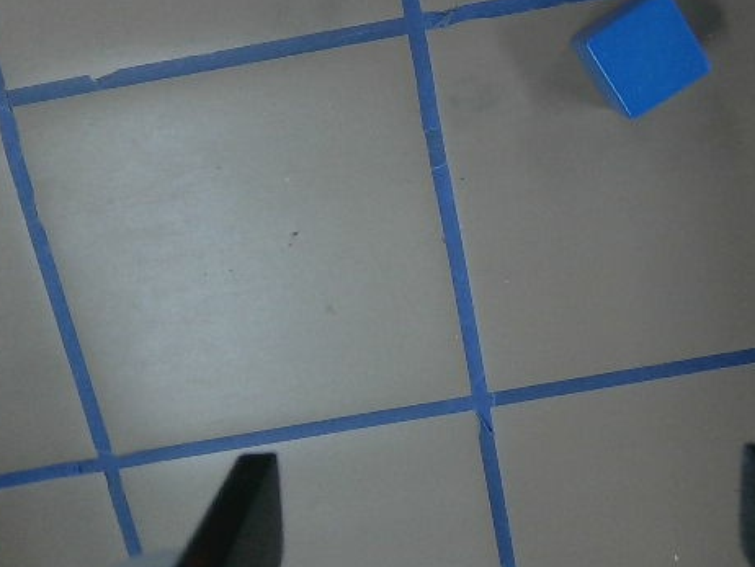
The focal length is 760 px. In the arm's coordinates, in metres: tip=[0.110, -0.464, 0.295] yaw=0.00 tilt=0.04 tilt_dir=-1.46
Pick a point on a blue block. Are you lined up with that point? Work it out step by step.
Blue block: pixel (639, 53)
Spot straight below the gripper: (468, 212)
Gap right in the image ≈ 0.089 m
Gap up in the image ≈ 0.091 m
Image right, in the arm's axes = (cos(yaw), sin(yaw)) = (cos(0.00), sin(0.00)) = (1.000, 0.000)
Image up, in the arm's axes = (-sin(yaw), cos(yaw)) = (0.000, 1.000)
Move = gap right × image right + gap up × image up = 0.089 × (1.000, 0.000) + 0.091 × (0.000, 1.000) = (0.089, 0.091) m
New position = tip + move = (0.110, -0.464) + (0.089, 0.091) = (0.199, -0.373) m
Length of the move = √(0.089² + 0.091²) = 0.127 m
Lined up (within 0.02 m)? 0.127 ≥ 0.02, so no
